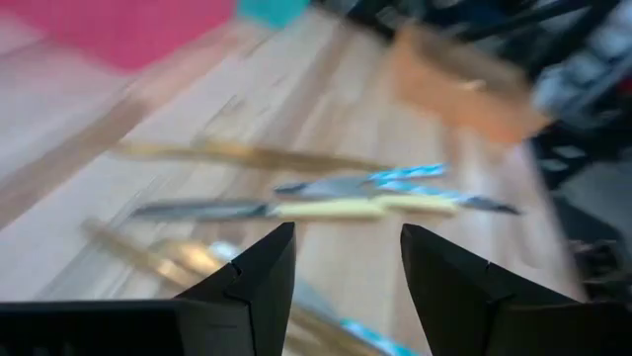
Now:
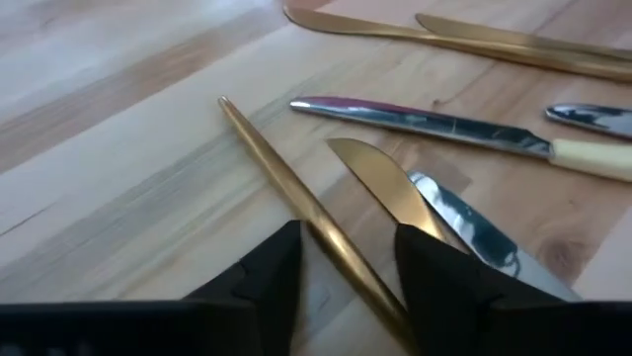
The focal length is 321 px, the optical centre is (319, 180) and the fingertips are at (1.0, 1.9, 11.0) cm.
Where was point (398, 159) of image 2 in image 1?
[205, 235]
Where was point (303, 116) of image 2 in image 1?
[143, 219]
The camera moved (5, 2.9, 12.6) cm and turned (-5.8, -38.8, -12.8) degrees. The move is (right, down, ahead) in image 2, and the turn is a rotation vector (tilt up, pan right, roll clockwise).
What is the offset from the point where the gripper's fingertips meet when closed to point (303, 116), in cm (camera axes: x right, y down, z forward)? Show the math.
In image 1: (143, 219)
Lens distortion: small
Corrected for the turn = (143, 219) rotated by (5.8, 38.8, 12.8) degrees = (374, 171)
Shift in x = 374 - 303 = 71 px
Pixels from centre = 374 - 319 = 55 px
Depth = (focal length · move right - pixels from centre · move ahead) / shift = (321 · 5 - 55 · 12.6) / 71 = (1605 - 693) / 71 = 912 / 71 = 12.8 cm
Right of the camera = (x - centre x) · depth / focal length = (303 - 319) · 12.8 / 321 = -0.6 cm
Down from the camera = (y - centre y) · depth / focal length = (116 - 180) · 12.8 / 321 = -2.6 cm
Offset = (right, down, depth) - fingertips = (-0.6, -2.6, 12.8) - (1.0, 1.9, 11.0) = (-1.6, -4.5, 1.8) cm
Would the fingertips close on that exact spot? no
